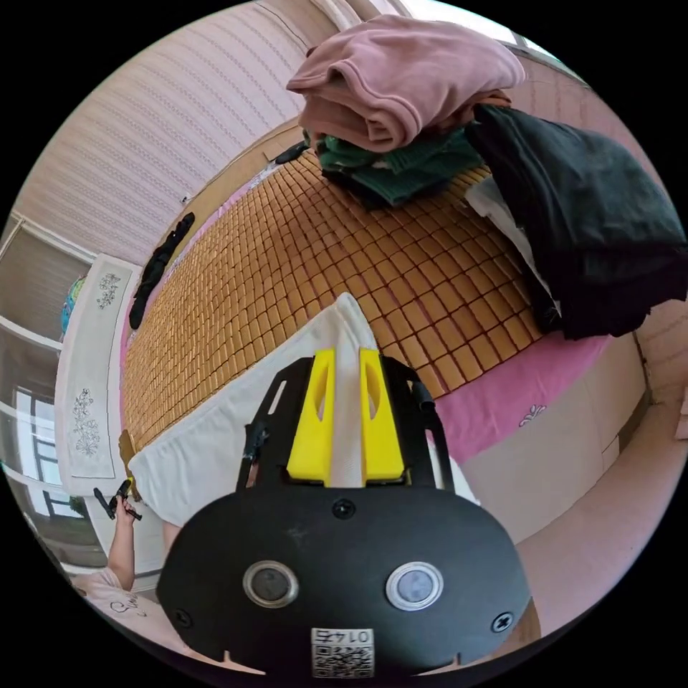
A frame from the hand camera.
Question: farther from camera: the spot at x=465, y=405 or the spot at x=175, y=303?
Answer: spot at x=175, y=303

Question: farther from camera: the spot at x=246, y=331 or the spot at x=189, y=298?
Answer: spot at x=189, y=298

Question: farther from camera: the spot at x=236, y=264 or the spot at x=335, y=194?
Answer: spot at x=236, y=264

